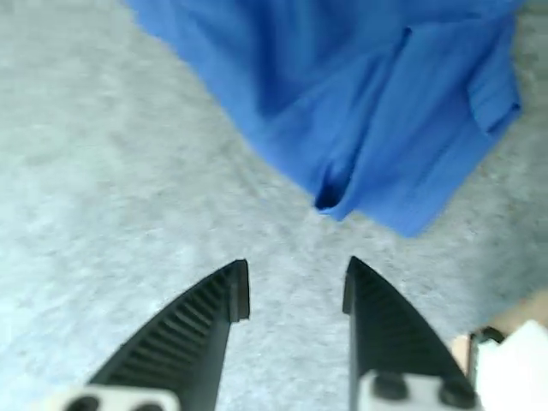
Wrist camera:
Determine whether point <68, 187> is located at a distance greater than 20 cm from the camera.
yes
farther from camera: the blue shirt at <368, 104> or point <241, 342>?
point <241, 342>
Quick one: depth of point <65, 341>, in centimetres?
29.9 cm
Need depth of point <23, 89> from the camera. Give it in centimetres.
23.9 cm
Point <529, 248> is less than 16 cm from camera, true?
no
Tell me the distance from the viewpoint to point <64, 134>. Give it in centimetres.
24.5 cm
